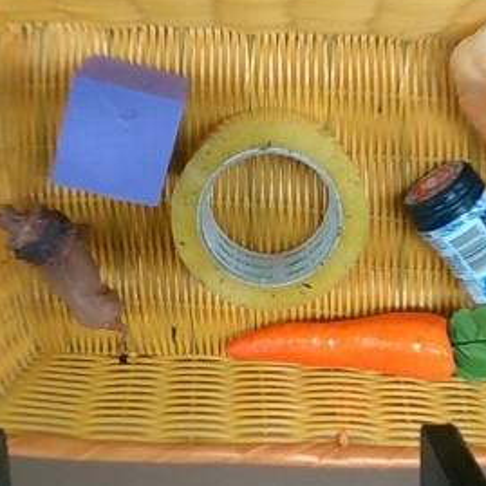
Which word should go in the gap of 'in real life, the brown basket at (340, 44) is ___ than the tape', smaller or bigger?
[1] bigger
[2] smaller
1
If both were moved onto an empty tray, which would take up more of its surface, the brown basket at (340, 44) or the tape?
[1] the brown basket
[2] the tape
1
